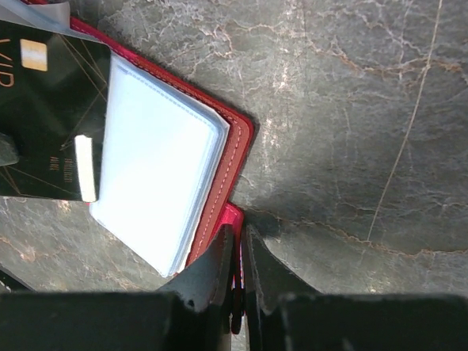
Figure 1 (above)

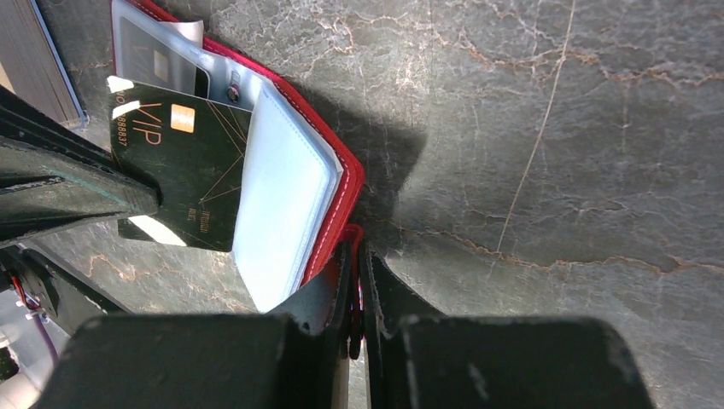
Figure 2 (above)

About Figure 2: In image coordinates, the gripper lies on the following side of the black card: right.
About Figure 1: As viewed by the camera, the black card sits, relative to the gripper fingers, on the left.
